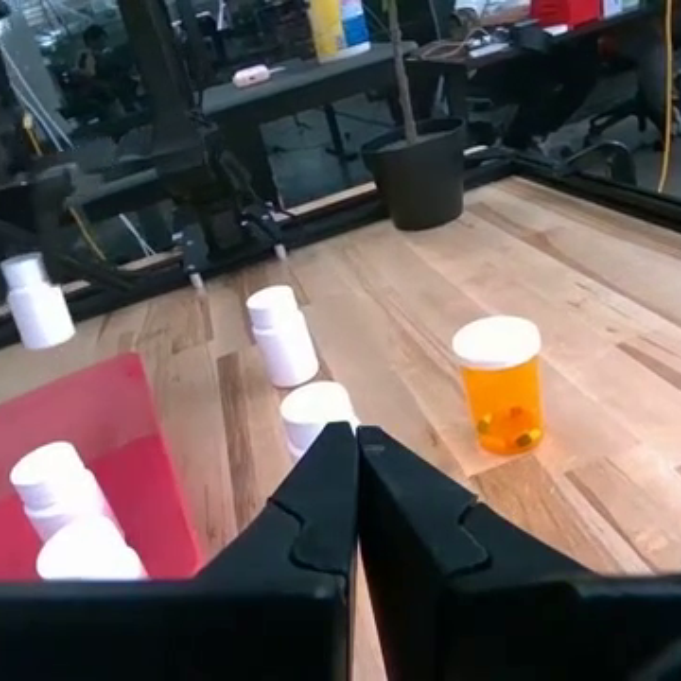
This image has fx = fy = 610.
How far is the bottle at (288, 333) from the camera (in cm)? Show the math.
Physical size ≈ 3.8 cm
Edge pixels: (258, 345), (306, 327)
Size in pixels = √((306 − 258)² + (345 − 327)²) = 51 px
Depth = focal length × physical size ÷ size in pixels = 610 × 3.8 ÷ 51 = 45.5 cm
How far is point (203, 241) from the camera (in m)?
0.778
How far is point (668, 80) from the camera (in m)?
2.680
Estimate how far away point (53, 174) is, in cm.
44.5
